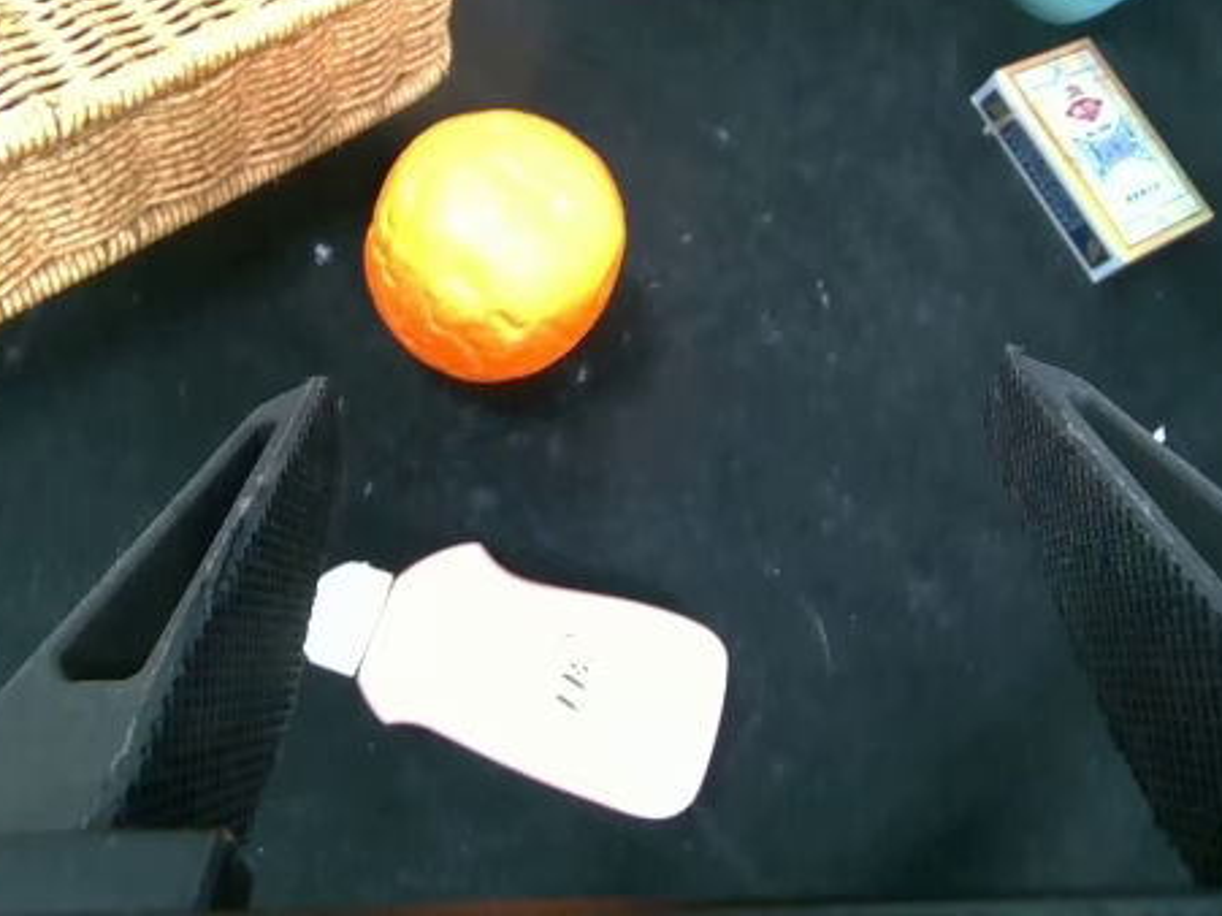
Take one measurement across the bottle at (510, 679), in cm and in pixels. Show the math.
True span ~ 4.5 cm
Opposite edges: (484, 754), (545, 586)
Span in the image = sqrt((545 - 484)**2 + (754 - 586)**2) = 179 px
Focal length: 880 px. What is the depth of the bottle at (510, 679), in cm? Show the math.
Depth = focal length * true span / span in the image = 880 * 4.5 / 179 = 22.1 cm
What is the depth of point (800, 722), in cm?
27.1
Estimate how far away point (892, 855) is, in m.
0.26
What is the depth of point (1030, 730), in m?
0.29
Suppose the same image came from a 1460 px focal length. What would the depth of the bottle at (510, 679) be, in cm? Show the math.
Depth = focal length * true span / span in the image = 1460 * 4.5 / 179 = 36.7 cm
